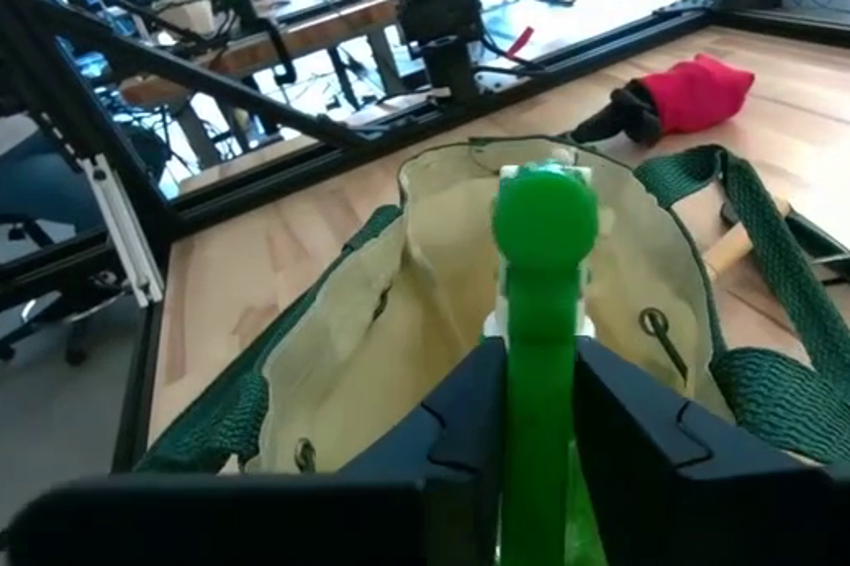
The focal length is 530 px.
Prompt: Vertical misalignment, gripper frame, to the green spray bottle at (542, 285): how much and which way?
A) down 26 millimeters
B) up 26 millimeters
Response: B

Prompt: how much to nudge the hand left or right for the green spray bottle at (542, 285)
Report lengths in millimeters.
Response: left 4 millimeters

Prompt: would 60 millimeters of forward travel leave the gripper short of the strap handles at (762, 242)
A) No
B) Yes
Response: B

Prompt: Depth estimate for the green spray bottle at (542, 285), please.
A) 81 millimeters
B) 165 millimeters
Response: A

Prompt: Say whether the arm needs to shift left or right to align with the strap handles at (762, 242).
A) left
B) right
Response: B

